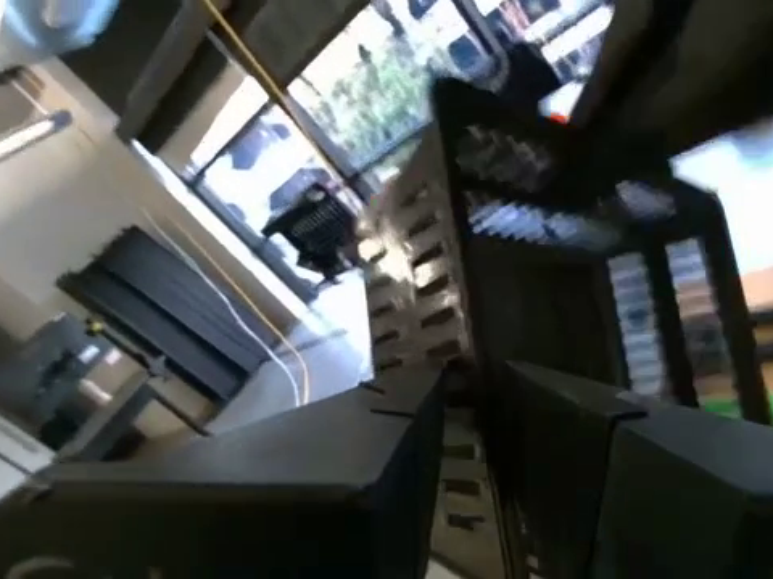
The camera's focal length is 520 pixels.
Measured from the fingertips, the black basket located at (x=471, y=290) is 2.0 cm away.
